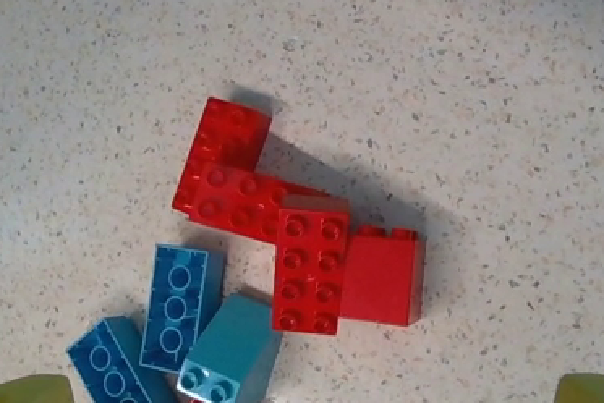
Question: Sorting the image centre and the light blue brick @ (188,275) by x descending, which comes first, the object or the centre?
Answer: The centre

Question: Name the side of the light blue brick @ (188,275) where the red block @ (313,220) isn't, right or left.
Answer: Left

